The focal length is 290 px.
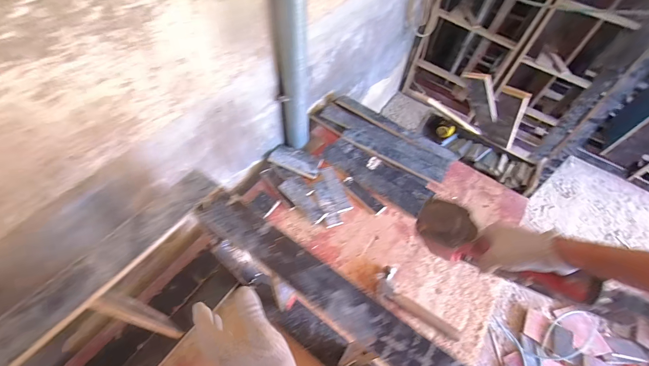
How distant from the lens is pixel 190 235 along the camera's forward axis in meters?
0.859

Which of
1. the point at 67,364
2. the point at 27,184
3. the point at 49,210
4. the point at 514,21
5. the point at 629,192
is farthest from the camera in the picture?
the point at 514,21

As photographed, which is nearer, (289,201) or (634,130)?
(289,201)

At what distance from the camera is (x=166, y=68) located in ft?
1.834

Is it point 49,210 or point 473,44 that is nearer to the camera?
point 49,210

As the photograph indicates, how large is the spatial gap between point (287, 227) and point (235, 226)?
0.430 m

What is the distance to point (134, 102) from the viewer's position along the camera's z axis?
21.18 inches

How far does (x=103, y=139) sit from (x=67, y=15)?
202mm

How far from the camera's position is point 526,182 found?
41.48 inches

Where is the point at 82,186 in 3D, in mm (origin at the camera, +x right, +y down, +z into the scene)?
(-444, 7, 538)

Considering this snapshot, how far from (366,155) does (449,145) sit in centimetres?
36.5

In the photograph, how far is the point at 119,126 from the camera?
539 mm

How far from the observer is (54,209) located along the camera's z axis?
0.516 metres

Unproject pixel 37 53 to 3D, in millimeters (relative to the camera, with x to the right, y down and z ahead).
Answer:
(-384, -173, 393)

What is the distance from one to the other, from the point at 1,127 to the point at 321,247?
700mm

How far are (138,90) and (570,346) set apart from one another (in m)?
1.942

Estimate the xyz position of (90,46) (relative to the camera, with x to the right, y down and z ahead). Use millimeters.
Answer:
(-351, -205, 440)

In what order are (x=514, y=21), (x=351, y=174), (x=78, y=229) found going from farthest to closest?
1. (x=514, y=21)
2. (x=351, y=174)
3. (x=78, y=229)

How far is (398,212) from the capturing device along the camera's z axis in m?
0.938

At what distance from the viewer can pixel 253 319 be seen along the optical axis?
1.174ft

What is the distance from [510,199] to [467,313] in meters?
0.431

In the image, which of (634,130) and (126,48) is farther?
(634,130)

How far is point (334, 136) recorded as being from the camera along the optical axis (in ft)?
3.598
